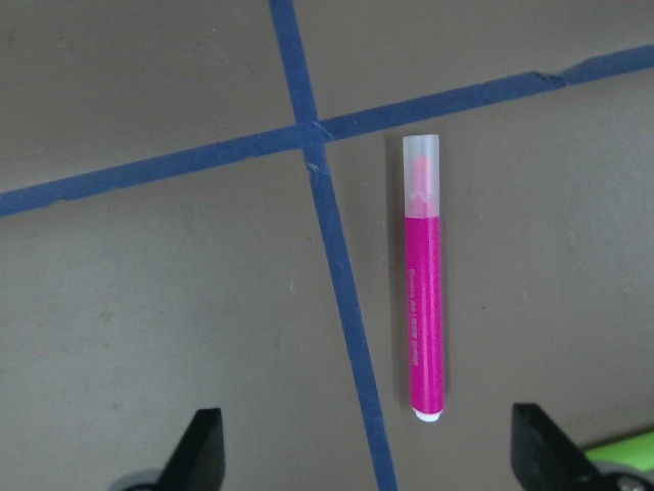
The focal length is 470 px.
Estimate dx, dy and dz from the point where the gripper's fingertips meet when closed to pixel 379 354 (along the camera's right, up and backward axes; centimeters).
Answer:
(1.3, 0.5, -7.2)

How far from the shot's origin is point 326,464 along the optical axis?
0.243 m

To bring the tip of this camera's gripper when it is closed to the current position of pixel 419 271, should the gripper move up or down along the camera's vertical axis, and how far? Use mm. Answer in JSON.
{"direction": "up", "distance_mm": 47}

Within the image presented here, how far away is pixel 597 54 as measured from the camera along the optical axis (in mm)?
208

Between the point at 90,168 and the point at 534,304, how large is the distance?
0.707 feet

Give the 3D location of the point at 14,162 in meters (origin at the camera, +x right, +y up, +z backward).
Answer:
(-0.138, 0.037, -0.207)

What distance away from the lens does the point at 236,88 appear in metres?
0.205

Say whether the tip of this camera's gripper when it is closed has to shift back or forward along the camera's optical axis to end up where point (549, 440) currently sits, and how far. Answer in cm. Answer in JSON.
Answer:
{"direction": "back", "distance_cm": 3.9}

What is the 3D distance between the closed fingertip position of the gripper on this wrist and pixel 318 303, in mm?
74

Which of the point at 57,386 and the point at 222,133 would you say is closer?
the point at 222,133

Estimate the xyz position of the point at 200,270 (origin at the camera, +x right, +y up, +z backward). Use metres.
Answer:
(-0.059, -0.011, -0.220)

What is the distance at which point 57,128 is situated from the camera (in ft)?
0.673

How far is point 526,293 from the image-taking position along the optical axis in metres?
0.229

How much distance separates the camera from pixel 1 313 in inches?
8.68

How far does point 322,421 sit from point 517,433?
0.118 meters

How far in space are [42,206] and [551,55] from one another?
23.5 cm

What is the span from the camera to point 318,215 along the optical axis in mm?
217

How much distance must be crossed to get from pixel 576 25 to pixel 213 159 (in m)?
0.169

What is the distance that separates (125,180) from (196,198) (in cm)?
3.2

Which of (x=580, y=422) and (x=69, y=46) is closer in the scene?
(x=69, y=46)

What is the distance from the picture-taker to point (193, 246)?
8.58 inches

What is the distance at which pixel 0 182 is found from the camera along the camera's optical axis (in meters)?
0.209

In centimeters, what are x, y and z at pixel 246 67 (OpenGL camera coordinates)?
(-3.5, 7.7, -20.3)

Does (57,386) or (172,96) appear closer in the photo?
(172,96)

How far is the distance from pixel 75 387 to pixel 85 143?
11.6 cm
